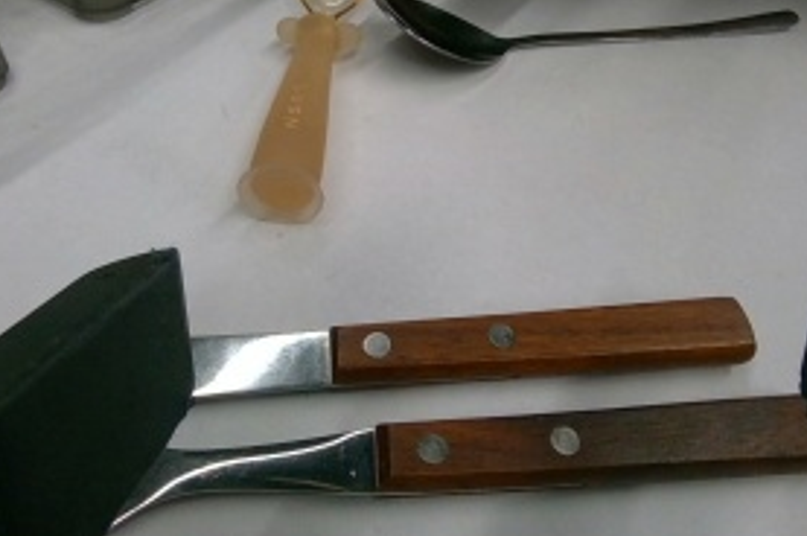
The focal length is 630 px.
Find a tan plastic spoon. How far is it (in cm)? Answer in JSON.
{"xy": [278, 184], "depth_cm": 16.0}
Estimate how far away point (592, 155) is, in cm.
19.8
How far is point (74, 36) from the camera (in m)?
0.202
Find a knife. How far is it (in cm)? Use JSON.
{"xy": [756, 435], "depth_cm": 13.2}
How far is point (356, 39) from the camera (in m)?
0.211
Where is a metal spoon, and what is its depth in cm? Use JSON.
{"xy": [432, 27], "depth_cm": 21.3}
